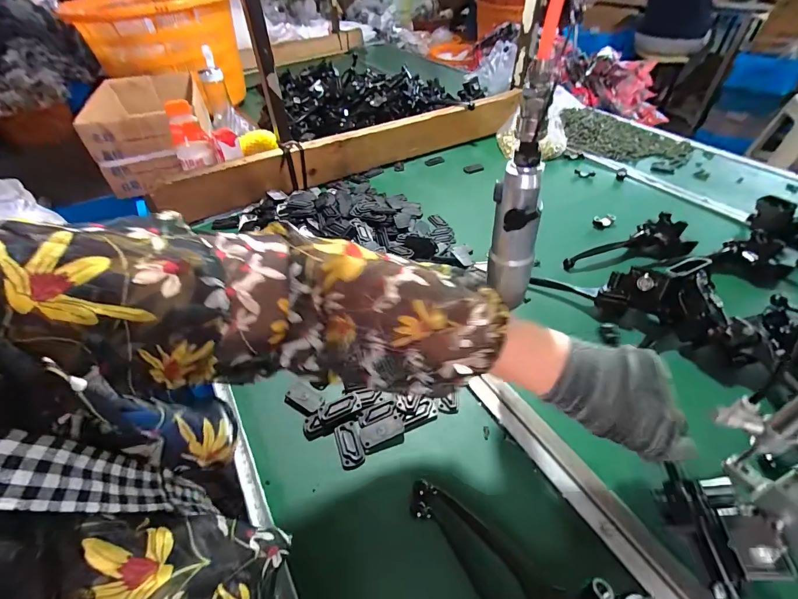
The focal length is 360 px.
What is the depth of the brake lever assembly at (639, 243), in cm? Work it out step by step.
Edges: (562, 264), (697, 241)
True size ≈ 21.6 cm
Size in pixels = sqrt((697 - 562)^2 + (264 - 241)^2) = 137 px
Distance = focal length * true size / size in pixels = 360 * 21.6 / 137 = 56.8 cm
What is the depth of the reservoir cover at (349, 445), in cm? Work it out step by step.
Edges: (344, 423), (355, 469)
True size ≈ 5.1 cm
Size in pixels = sqrt((355 - 344)^2 + (469 - 423)^2) = 47 px
Distance = focal length * true size / size in pixels = 360 * 5.1 / 47 = 39.1 cm
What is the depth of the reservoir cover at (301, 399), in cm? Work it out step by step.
Edges: (290, 387), (318, 408)
True size ≈ 4.2 cm
Size in pixels = sqrt((318 - 290)^2 + (408 - 387)^2) = 35 px
Distance = focal length * true size / size in pixels = 360 * 4.2 / 35 = 43.2 cm
